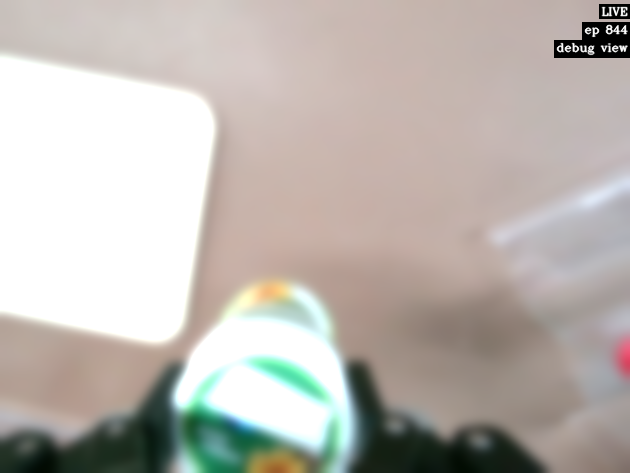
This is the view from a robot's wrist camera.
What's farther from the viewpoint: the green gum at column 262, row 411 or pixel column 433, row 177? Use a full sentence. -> Checking the green gum at column 262, row 411 against pixel column 433, row 177, the farther from the camera turns out to be pixel column 433, row 177.
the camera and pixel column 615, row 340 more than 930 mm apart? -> no
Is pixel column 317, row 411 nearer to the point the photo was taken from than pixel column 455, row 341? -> yes
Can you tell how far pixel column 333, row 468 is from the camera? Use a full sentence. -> Pixel column 333, row 468 lies at roughly 133 mm from the camera.
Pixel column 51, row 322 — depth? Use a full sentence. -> The camera sees pixel column 51, row 322 at a depth of 503 mm.
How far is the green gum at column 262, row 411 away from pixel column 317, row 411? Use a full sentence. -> The distance from the green gum at column 262, row 411 to pixel column 317, row 411 is 16 mm.
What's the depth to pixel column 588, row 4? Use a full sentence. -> The distance between the lens and pixel column 588, row 4 is 439 mm.
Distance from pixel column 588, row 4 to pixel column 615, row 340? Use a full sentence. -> In the real scene, pixel column 615, row 340 and pixel column 588, row 4 are separated by 350 mm, point to point.
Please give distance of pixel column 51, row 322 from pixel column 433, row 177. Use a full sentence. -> The distance separating pixel column 51, row 322 and pixel column 433, row 177 is roughly 452 mm.
